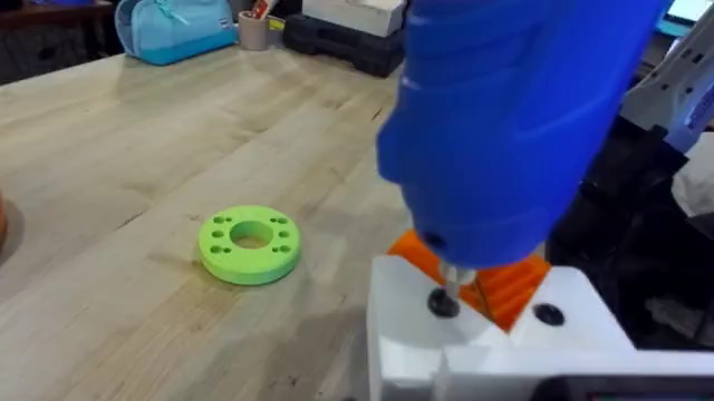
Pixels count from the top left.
Q: camera to the surface at (199, 364) longer than camera to the surface at (35, 232)?
A: No
Q: Between the surface at (277, 90) and the surface at (35, 232), how far is it in centimeters? Reply in plain English.
A: The estimated distance from the surface at (277, 90) to the surface at (35, 232) is 41.1 centimeters.
Q: In terms of depth, which comes first from the camera: the surface at (172, 206) or the surface at (58, 266)? Reply in plain English.
A: Of the surface at (58, 266) and the surface at (172, 206), the one nearer the lens is the surface at (58, 266).
